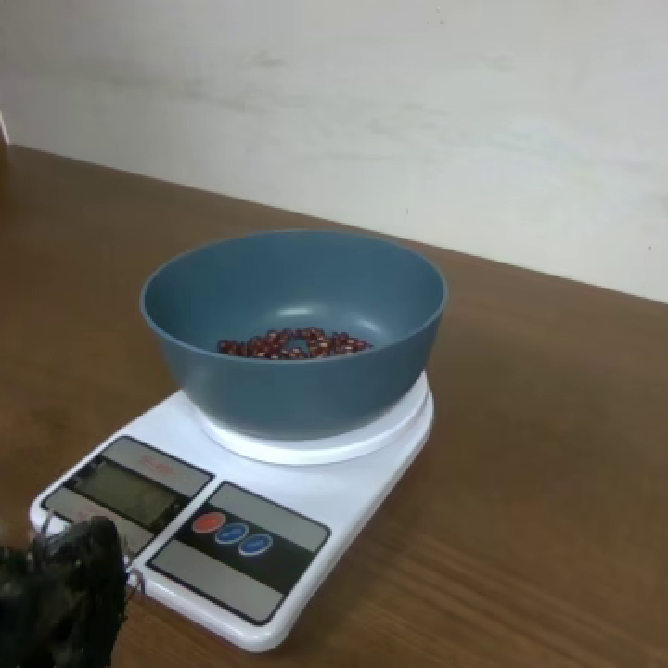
Input: how far till the fingertips are even with the scale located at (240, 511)
Measure in inches. Answer in JSON.
Output: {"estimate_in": 6.4}
Input: Please estimate the fingertips' distance from the bowl located at (297, 279). Measure in inches. Answer in JSON.
Output: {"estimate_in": 13.3}
Input: For alignment with the scale, is a rightward move of the end effector required? Answer in JSON.
Output: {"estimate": false}
